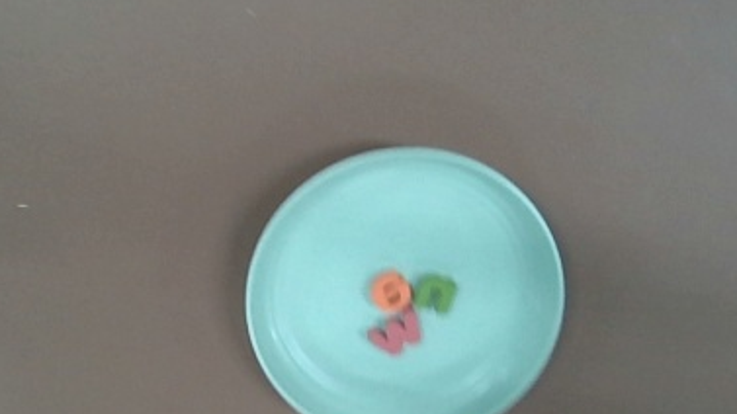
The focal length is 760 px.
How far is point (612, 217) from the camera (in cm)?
47.8
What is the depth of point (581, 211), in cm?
47.7
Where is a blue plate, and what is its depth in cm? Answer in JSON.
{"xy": [413, 211], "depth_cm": 47.4}
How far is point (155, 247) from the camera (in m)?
0.49
